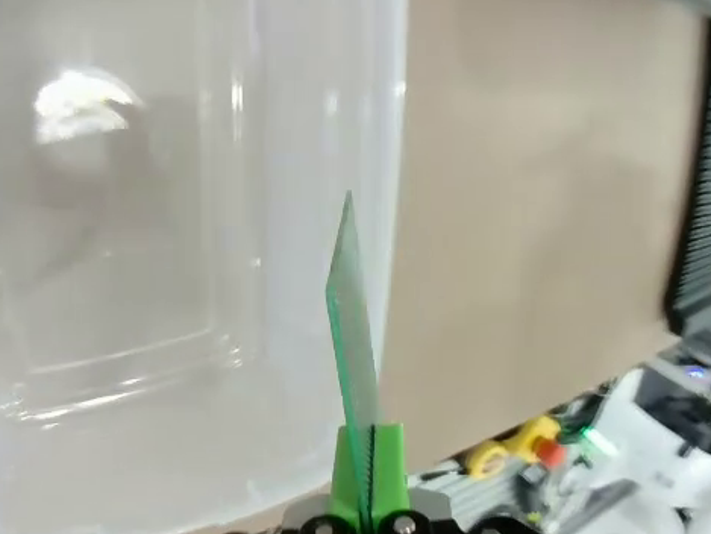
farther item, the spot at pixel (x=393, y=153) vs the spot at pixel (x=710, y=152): the spot at pixel (x=710, y=152)
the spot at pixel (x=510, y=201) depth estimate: 16.8 inches
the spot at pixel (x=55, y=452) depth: 11.5 inches
